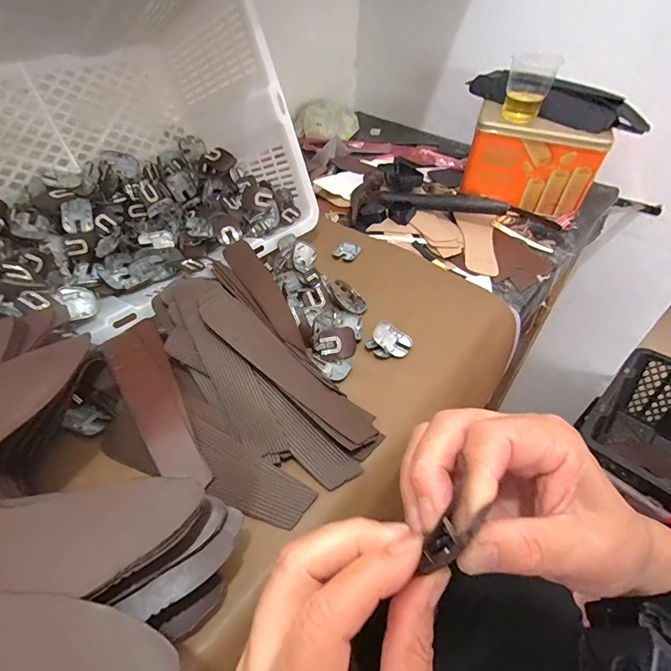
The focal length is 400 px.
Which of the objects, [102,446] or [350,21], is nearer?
[102,446]

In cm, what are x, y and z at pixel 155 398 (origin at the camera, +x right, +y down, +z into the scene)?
(-14.9, 5.2, 33.3)

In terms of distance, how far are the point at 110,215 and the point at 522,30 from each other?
3.006 ft

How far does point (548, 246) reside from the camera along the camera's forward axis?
1.956 ft

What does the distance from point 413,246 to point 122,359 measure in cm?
39.4

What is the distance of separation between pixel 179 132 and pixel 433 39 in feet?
1.94

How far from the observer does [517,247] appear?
586mm

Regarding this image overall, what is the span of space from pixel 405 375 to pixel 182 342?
206mm

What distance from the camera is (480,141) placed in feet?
1.98

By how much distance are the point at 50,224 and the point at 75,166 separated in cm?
9.2

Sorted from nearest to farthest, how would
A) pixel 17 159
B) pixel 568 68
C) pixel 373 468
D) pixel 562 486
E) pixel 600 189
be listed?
1. pixel 562 486
2. pixel 373 468
3. pixel 17 159
4. pixel 600 189
5. pixel 568 68

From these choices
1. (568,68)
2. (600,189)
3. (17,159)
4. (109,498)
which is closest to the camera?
(109,498)

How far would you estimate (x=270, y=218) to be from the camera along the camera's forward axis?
0.51 metres

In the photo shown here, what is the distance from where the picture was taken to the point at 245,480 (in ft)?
0.99

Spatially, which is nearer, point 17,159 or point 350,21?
point 17,159

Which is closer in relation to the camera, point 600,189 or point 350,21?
point 600,189

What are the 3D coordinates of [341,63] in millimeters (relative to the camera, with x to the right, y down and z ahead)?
(13, -641, 951)

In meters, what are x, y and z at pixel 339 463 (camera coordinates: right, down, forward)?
(0.003, 0.099, 0.313)

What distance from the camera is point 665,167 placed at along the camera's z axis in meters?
0.67

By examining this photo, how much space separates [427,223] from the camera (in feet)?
1.98

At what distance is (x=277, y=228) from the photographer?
506 mm

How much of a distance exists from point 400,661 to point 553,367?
3.341 feet

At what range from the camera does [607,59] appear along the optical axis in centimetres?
75.8
